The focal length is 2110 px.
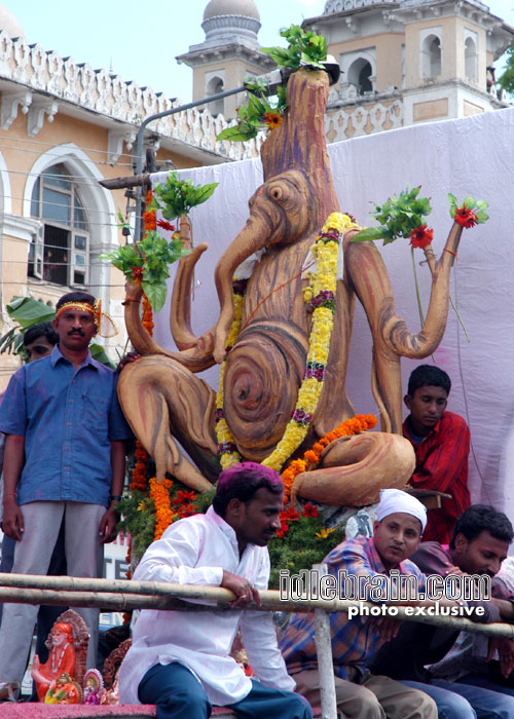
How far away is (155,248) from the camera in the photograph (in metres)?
10.7

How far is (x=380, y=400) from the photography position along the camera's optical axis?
10.1 m

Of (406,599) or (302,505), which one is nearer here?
(406,599)

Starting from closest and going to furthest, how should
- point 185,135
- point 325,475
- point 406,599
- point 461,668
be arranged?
1. point 406,599
2. point 461,668
3. point 325,475
4. point 185,135

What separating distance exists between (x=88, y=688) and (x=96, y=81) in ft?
77.2

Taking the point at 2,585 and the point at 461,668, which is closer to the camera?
the point at 2,585

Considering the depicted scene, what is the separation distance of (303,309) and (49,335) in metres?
1.27

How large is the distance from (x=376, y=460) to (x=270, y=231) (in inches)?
66.1

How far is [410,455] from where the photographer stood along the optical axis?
959cm

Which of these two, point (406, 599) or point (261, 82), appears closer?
point (406, 599)

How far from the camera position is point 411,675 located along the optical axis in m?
7.61

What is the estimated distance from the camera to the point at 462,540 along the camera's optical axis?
26.3 ft

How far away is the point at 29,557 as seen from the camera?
9173 mm

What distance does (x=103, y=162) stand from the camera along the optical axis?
105 feet

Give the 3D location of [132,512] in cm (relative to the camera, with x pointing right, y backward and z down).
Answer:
(-62, -1051, 76)

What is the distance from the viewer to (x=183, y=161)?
33907mm

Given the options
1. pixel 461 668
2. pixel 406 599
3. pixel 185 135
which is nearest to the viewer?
pixel 406 599

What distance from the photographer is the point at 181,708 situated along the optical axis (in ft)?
19.9

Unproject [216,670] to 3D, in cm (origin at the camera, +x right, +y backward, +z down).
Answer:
(-12, -645, 95)

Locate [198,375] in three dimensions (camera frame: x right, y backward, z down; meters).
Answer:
(-0.34, -12.51, 0.09)

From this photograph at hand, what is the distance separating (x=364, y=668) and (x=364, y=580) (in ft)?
1.82

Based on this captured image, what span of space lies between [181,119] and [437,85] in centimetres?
1288

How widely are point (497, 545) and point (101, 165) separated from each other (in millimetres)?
24682
